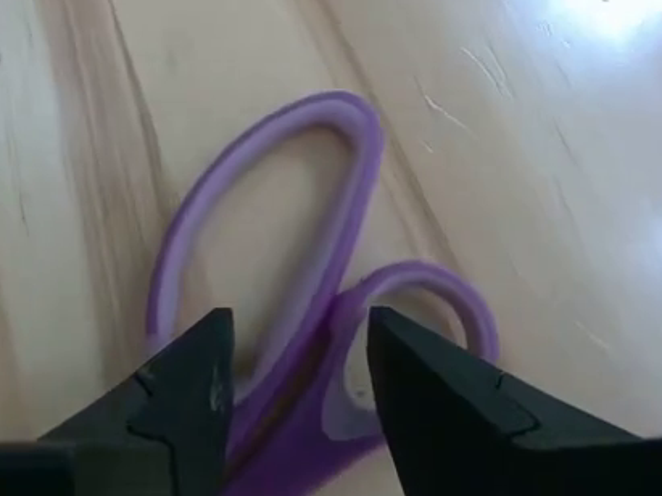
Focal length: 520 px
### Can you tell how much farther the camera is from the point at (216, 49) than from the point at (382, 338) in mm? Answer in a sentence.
In this image, the point at (216, 49) is behind the point at (382, 338) by roughly 21 mm.

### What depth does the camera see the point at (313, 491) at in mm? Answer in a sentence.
The distance between the lens and the point at (313, 491) is 98 mm.

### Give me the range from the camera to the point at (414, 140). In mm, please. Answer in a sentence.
The point at (414, 140) sits 121 mm from the camera.

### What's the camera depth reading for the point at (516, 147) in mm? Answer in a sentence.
The point at (516, 147) sits 126 mm from the camera.

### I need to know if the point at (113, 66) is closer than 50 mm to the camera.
no

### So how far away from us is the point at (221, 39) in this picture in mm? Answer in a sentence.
The scene depth at the point at (221, 39) is 118 mm.

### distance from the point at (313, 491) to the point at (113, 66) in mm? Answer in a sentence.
The real-world distance between the point at (313, 491) and the point at (113, 66) is approximately 99 mm.

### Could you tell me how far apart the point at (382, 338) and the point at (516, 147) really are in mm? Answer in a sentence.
A straight line from the point at (382, 338) to the point at (516, 147) would be 59 mm long.

